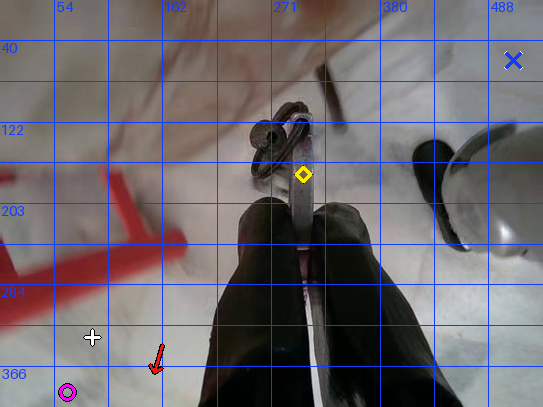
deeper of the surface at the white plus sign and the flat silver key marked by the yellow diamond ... surface at the white plus sign
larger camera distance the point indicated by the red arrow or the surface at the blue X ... point indicated by the red arrow
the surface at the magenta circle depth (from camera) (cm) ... 87.9
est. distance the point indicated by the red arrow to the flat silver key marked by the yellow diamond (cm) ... 88.0
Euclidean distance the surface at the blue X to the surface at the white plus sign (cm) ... 104.1
